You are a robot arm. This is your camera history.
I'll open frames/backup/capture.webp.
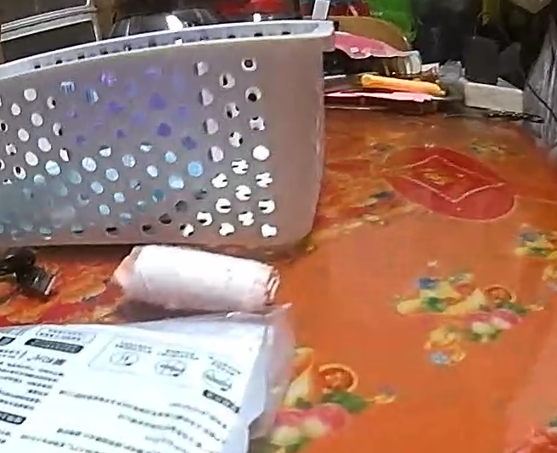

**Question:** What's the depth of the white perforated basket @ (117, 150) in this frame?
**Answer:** The depth is 26.7 cm.

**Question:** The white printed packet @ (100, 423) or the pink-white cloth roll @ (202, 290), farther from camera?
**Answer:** The more distant is the pink-white cloth roll.

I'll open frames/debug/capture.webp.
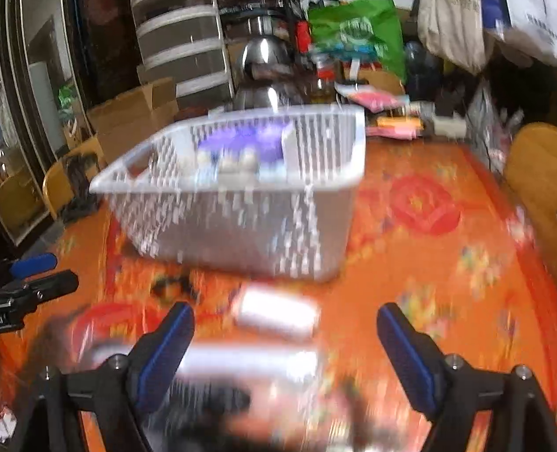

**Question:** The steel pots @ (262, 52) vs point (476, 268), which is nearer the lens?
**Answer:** Should be point (476, 268).

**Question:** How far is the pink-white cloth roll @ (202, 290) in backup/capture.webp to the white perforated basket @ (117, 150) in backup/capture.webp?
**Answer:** They're about 9.2 cm apart.

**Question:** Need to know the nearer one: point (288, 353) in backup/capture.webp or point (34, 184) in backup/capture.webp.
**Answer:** The closer one is point (288, 353) in backup/capture.webp.

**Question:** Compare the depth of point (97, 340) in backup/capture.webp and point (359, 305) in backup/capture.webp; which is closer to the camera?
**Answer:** Closer: point (97, 340) in backup/capture.webp

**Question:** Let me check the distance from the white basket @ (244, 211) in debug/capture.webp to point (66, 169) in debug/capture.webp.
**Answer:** Best guess: 46.9 cm.

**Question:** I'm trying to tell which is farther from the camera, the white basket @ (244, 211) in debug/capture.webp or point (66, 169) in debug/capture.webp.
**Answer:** Point (66, 169) in debug/capture.webp is more distant.

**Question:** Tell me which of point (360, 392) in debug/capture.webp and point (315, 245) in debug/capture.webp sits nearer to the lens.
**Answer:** Point (360, 392) in debug/capture.webp, I think.

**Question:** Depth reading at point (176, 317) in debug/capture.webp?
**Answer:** It's about 9.8 cm away.

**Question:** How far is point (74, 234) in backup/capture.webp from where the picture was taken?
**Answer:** Roughly 30.3 cm.

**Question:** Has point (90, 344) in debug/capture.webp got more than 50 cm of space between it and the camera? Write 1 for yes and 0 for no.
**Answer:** 0

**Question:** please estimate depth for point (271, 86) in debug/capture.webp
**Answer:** It's roughly 46.0 cm from the lens.

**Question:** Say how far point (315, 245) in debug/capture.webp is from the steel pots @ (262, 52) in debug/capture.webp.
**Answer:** ~39.5 cm

